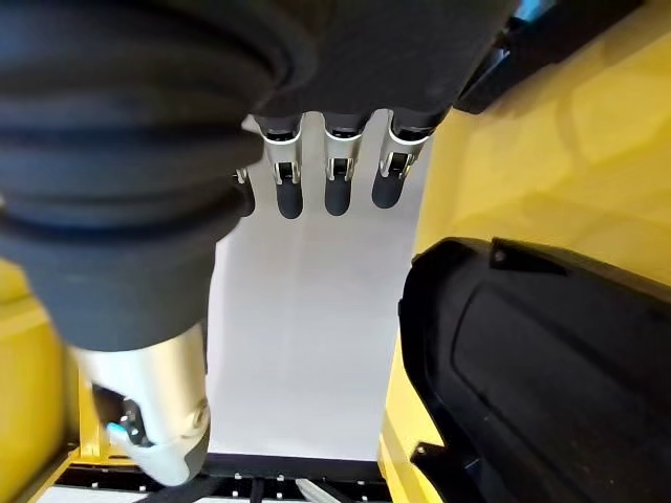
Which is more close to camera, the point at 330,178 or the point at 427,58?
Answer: The point at 427,58.
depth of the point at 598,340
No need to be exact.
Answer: About 16 cm.
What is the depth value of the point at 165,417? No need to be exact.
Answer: About 7 cm.
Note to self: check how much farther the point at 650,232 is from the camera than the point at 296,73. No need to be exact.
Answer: About 10 cm.
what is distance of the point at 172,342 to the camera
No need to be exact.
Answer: About 6 cm.
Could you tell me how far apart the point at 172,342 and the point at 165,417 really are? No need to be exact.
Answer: About 2 cm.
